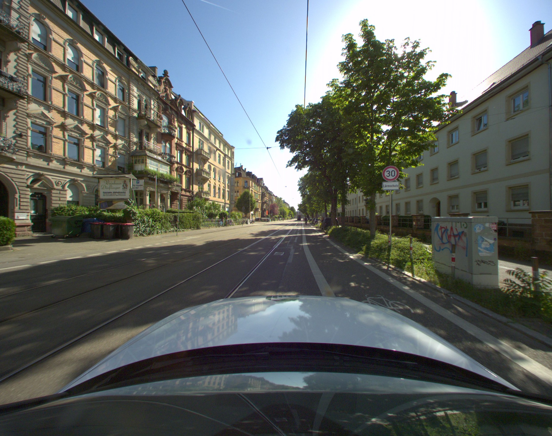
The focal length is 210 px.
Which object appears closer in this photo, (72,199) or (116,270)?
(116,270)

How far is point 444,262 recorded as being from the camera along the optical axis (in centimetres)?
538

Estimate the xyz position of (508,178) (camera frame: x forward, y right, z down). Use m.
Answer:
(13.61, 15.04, -2.50)

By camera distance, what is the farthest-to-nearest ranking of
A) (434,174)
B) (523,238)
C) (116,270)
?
(434,174), (523,238), (116,270)

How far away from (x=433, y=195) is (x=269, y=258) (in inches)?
853

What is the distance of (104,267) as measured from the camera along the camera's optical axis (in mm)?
6386

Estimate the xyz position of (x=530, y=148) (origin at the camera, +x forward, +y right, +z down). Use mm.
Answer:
(12224, 14841, -3969)

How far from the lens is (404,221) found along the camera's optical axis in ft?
59.2

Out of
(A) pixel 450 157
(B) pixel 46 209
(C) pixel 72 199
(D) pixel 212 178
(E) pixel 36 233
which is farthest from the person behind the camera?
(D) pixel 212 178

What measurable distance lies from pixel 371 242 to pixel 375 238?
0.54m

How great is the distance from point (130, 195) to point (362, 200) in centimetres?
4291

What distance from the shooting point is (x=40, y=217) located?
15.0 m

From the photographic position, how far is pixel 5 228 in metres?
8.93

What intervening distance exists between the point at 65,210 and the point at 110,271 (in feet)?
50.3

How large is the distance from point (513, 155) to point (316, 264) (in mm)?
16472

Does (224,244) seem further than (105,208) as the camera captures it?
No

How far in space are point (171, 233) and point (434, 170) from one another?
26.6 m

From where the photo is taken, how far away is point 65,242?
1192 centimetres

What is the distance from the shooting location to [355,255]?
8.11 metres

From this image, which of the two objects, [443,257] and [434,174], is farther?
[434,174]

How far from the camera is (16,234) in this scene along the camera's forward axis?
9.27 meters

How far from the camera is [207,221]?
28.2m

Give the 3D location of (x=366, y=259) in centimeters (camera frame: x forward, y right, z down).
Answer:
(735, 308, 150)
